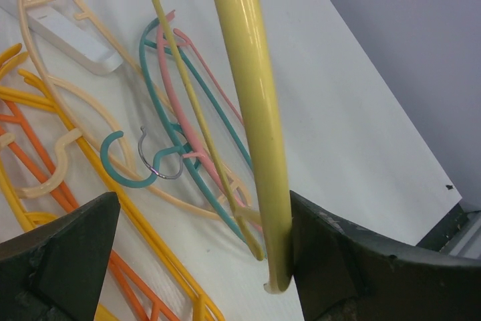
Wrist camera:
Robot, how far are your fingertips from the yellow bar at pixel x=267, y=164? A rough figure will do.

0.06 m

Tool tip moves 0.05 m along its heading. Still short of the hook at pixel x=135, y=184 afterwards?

yes

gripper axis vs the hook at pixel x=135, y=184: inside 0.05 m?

no

